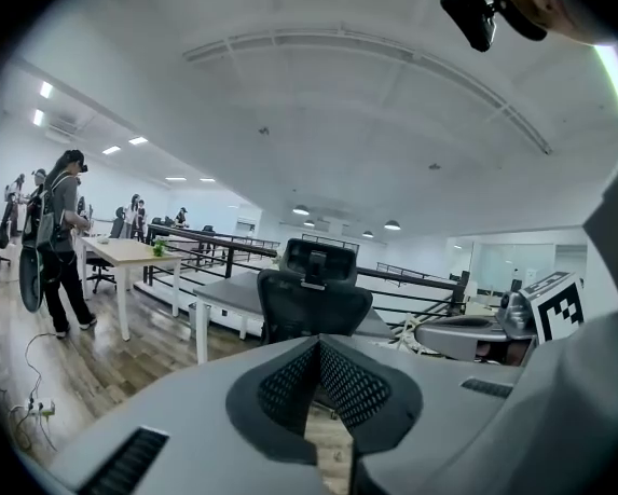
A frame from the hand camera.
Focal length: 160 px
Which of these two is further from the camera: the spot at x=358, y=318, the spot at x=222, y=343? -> The spot at x=222, y=343.
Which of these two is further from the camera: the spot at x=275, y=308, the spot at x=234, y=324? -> The spot at x=234, y=324.
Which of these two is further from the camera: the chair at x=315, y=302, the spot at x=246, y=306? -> The spot at x=246, y=306.
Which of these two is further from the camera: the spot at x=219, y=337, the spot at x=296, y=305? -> The spot at x=219, y=337.
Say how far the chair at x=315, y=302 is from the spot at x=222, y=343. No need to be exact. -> 138 centimetres.
